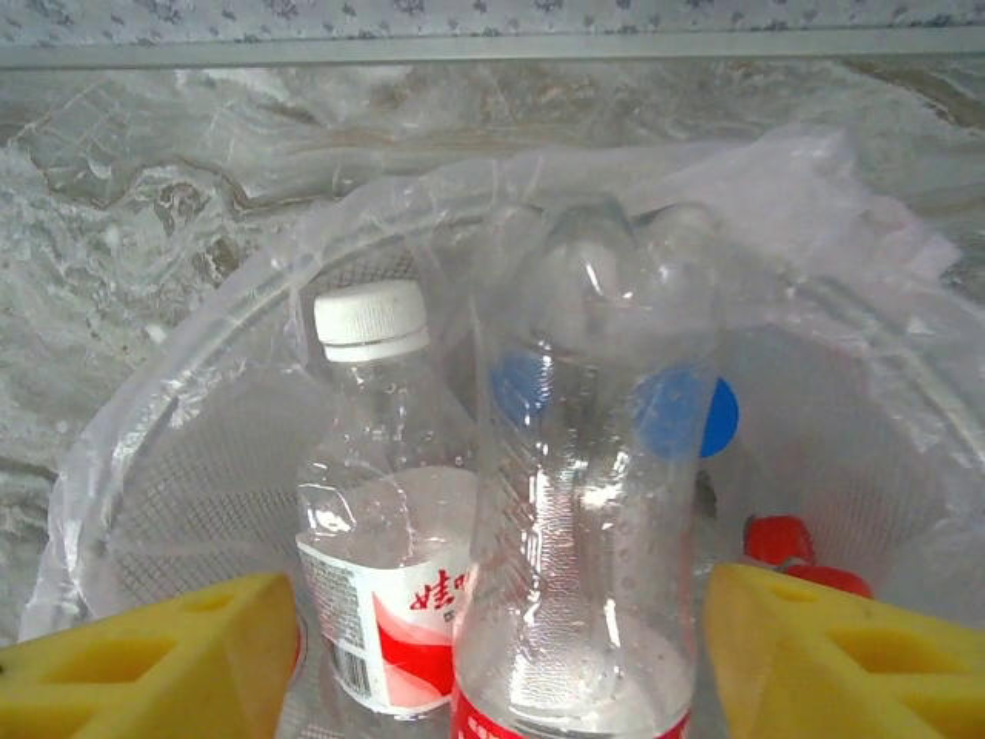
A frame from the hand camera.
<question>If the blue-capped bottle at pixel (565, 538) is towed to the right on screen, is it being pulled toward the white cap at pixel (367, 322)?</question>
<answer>no</answer>
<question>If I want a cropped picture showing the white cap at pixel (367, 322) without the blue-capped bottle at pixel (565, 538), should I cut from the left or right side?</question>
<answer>right</answer>
